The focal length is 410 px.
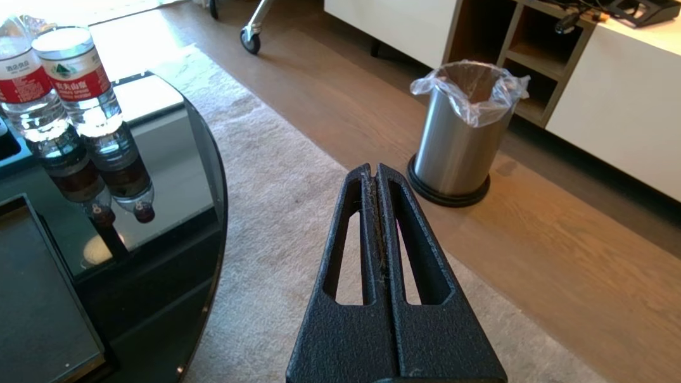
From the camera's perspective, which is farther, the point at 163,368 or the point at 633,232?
the point at 633,232

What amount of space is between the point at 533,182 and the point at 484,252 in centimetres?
31.4

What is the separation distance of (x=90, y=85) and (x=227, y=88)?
0.947 metres

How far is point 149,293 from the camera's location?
15.78 inches

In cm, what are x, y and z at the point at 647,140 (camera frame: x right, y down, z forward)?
(72.3, -12.1, 97.8)

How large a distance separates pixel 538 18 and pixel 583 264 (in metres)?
0.661

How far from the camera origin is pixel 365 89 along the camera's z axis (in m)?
1.470

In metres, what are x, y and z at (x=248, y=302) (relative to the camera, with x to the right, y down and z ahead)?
(-0.196, 0.237, 0.872)

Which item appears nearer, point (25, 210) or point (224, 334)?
point (25, 210)

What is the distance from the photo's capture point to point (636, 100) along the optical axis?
3.147 feet

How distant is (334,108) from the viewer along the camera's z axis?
1386 mm

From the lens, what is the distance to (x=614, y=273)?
3.183 feet

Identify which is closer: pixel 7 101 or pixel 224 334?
pixel 7 101

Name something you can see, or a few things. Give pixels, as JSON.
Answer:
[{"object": "trash bin", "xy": [462, 130]}]

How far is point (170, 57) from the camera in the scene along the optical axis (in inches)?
61.40

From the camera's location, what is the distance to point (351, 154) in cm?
122.8

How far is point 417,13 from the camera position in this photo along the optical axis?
1357mm

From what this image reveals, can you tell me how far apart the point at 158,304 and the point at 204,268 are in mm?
56
